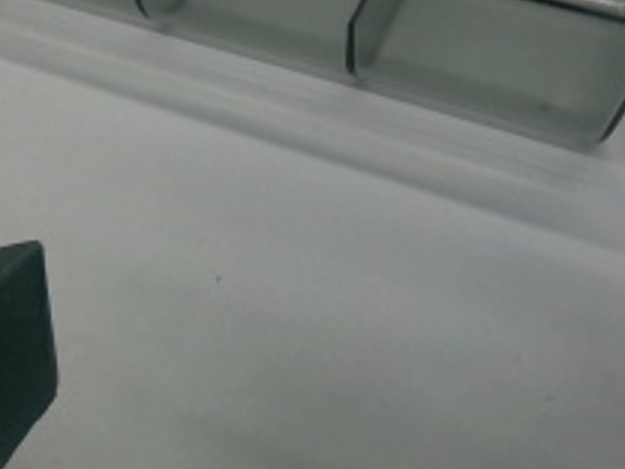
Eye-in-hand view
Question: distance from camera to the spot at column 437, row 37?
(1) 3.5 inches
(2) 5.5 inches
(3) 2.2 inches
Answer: 2

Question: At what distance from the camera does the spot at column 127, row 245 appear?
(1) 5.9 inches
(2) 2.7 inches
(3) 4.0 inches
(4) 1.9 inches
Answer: 1

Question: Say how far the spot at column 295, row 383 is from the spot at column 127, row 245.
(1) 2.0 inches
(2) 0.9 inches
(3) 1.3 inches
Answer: 1

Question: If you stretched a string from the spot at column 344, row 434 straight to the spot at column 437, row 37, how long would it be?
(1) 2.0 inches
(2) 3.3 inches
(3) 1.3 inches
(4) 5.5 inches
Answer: 2

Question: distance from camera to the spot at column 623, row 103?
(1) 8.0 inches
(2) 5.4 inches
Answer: 2

